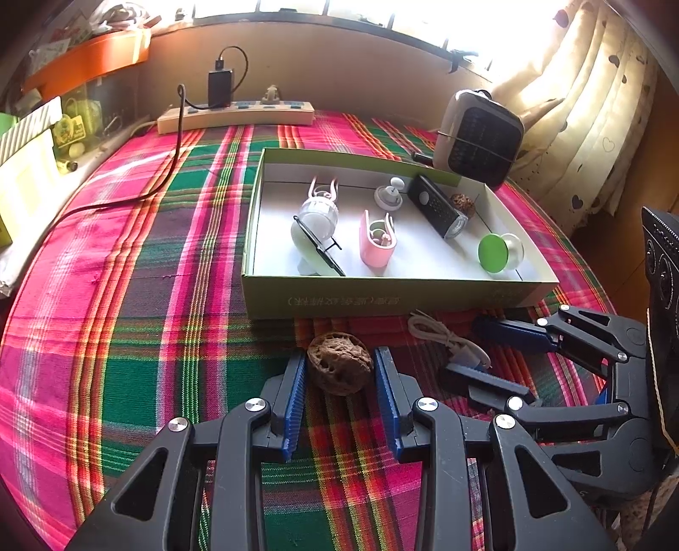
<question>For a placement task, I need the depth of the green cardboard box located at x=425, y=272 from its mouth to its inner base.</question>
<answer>3.4 centimeters</answer>
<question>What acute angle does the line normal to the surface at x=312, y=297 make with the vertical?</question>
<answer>90°</answer>
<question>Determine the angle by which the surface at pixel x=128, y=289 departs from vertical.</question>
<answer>90°</answer>
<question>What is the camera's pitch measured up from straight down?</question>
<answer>42°</answer>
